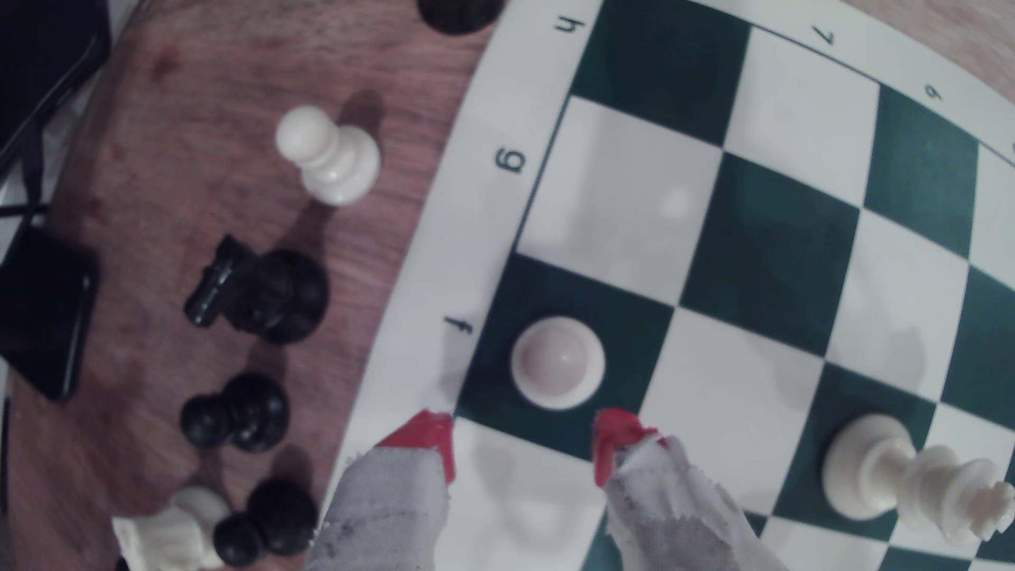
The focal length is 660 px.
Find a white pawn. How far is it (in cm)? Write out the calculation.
Pixel: (557, 362)
Endpoints: (524, 396), (591, 330)
Span in the image = √((591 - 524)² + (396 - 330)²) = 94 px
Physical span ≈ 1.9 cm
Distance from the camera = focal length × physical span / span in the image = 660 × 1.9 / 94 = 13.3 cm
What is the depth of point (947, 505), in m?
0.08
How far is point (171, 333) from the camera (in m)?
0.14
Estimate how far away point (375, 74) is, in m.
0.15
